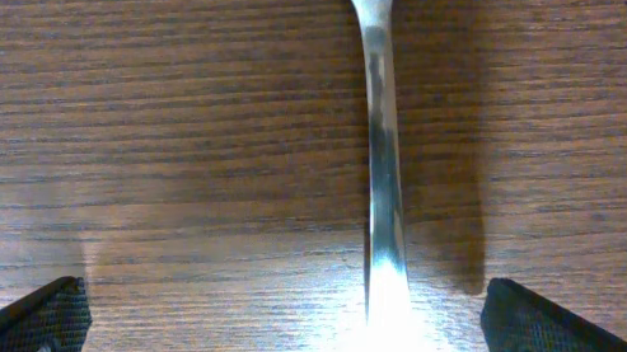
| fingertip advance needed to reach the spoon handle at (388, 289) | 6 millimeters |
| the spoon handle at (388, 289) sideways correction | right 27 millimeters |
